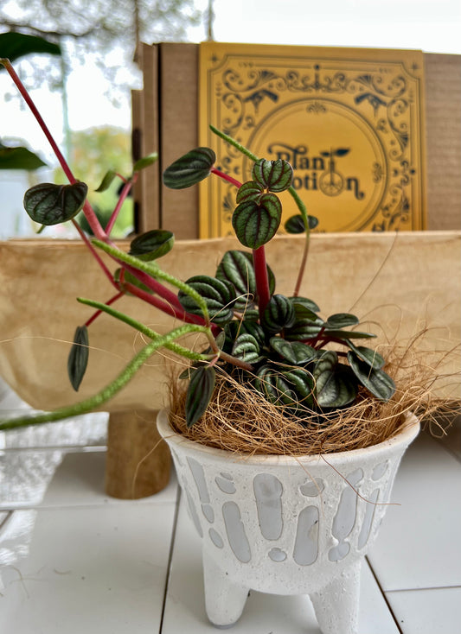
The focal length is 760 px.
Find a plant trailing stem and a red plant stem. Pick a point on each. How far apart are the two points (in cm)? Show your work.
Plant trailing stem: pixel (261, 278), depth ≈ 36.8 cm
Red plant stem: pixel (168, 307), depth ≈ 37.7 cm
Gap in the image plane ≈ 4.8 cm
Depth gap = 37.7 − 36.8 = 0.9 cm
Total distance = √(gap in the image plane² + depth gap²) = √(4.8² + 0.9²) = 4.9 cm
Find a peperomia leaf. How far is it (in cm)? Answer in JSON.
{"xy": [54, 202], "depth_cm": 33.8}
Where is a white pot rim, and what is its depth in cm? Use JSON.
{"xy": [281, 459], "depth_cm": 32.6}
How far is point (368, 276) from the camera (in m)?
0.509
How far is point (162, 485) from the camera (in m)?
0.543
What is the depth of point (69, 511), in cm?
50.8
